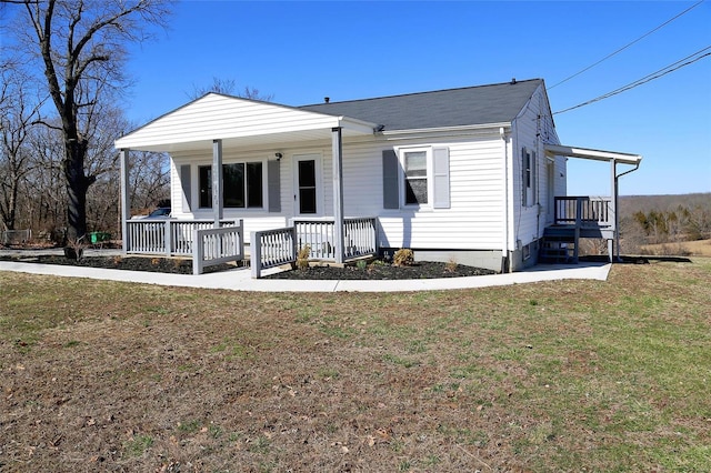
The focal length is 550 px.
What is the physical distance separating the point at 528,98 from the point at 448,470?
37.7 feet

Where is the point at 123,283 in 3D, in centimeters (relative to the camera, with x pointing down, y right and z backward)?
(90, -441, -1045)

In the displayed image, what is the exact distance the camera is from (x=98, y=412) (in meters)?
4.38

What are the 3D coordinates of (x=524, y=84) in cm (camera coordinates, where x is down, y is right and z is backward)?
(-409, 457, -1479)

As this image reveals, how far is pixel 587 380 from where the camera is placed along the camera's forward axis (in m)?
4.95

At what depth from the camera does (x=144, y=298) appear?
8.91 m

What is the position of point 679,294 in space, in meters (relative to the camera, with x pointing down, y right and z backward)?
(1.01, 5.58, -9.45)

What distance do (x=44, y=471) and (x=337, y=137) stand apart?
353 inches

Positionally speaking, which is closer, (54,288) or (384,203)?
(54,288)

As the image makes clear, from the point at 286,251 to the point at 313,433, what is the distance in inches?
316

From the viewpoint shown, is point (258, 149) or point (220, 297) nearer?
point (220, 297)

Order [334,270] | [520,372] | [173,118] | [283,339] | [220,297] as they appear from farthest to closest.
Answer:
[173,118] > [334,270] > [220,297] > [283,339] > [520,372]

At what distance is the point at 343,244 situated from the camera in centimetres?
1159

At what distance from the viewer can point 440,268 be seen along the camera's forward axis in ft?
38.6

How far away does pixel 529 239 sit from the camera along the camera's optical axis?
44.4 ft

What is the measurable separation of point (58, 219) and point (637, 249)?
29395 millimetres

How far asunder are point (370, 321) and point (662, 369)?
338cm

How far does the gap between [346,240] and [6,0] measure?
12.3 m

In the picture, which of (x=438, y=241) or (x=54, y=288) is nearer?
(x=54, y=288)

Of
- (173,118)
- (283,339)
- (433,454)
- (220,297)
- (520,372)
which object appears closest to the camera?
(433,454)

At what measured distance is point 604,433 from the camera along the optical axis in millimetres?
3871

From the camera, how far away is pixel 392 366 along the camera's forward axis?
541 centimetres

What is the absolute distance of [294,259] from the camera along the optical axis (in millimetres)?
11844
